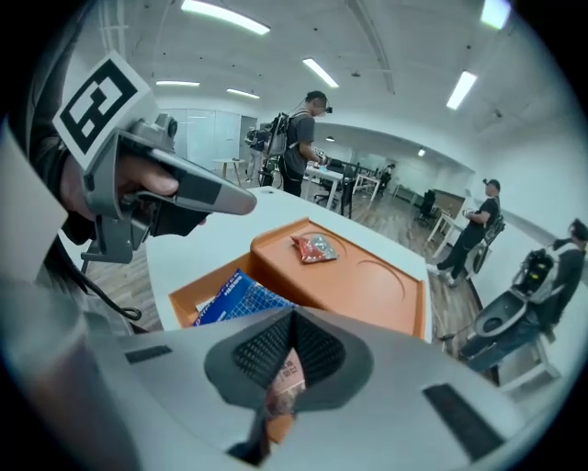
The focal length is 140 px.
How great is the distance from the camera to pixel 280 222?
0.43 m

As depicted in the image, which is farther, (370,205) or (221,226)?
(370,205)

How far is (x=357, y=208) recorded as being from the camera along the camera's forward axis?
10.637ft

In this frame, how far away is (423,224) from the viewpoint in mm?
3424

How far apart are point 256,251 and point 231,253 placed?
12.6cm

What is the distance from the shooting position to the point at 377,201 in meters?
4.44

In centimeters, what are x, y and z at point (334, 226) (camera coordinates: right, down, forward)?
(13.4, -4.0, 46.7)

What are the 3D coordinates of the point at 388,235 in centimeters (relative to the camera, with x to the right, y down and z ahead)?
(175.0, -6.3, 235.1)

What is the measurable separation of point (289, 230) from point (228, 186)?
148 millimetres

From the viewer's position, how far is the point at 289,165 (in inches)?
47.66

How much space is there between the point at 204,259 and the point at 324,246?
237mm

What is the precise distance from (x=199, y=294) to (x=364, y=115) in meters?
5.10

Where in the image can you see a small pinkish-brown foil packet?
(283, 385)

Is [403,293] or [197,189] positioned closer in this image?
[197,189]

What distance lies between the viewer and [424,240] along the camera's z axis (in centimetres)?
251.3

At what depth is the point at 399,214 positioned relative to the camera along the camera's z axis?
367.5cm

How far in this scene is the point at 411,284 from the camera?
0.17 meters

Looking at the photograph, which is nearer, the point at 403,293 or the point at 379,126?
the point at 403,293
